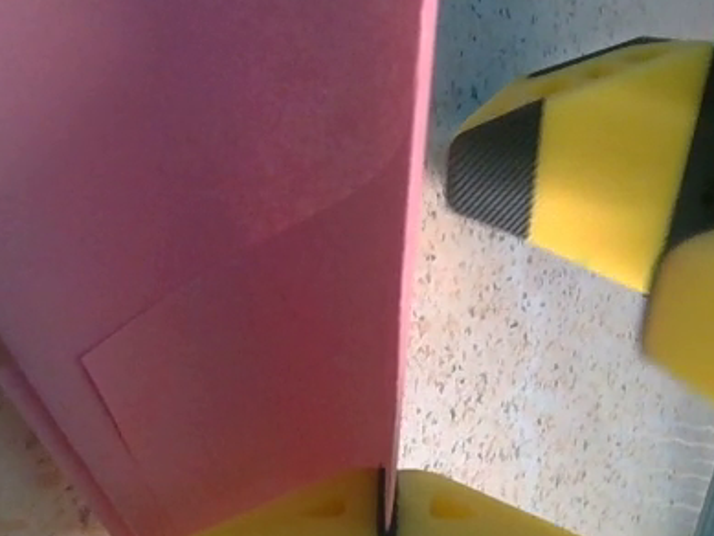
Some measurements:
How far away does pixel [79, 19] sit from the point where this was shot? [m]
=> Roughly 0.089 meters.
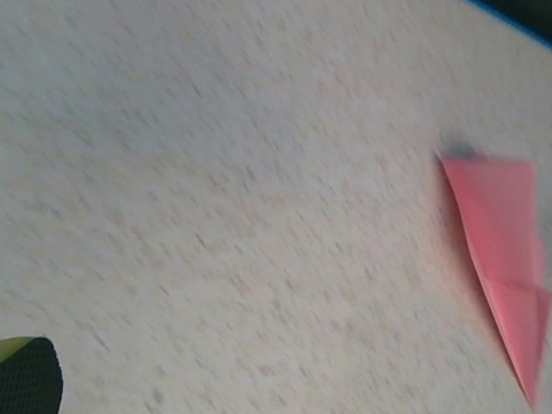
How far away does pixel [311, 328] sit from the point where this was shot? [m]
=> Roughly 0.325 meters.
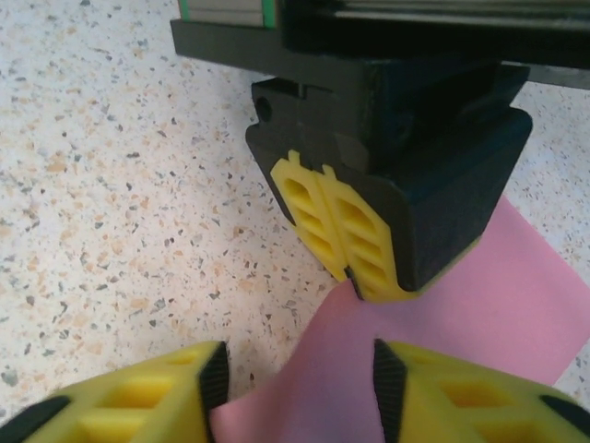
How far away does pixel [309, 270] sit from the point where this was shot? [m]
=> Roughly 0.140 meters.
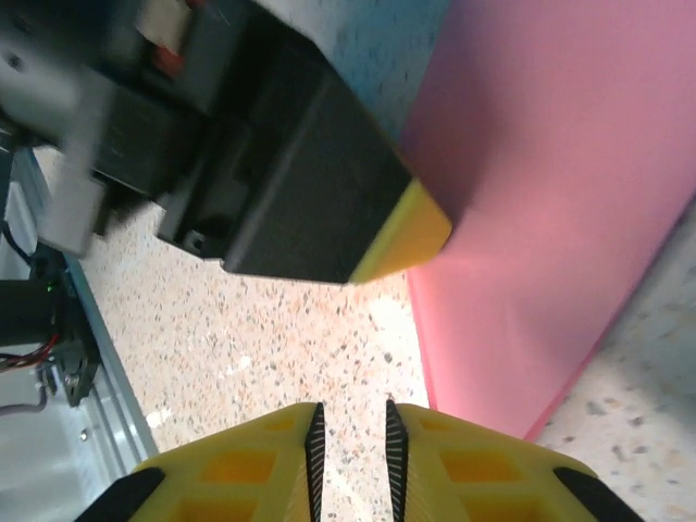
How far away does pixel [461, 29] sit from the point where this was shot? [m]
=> Roughly 0.146 meters.
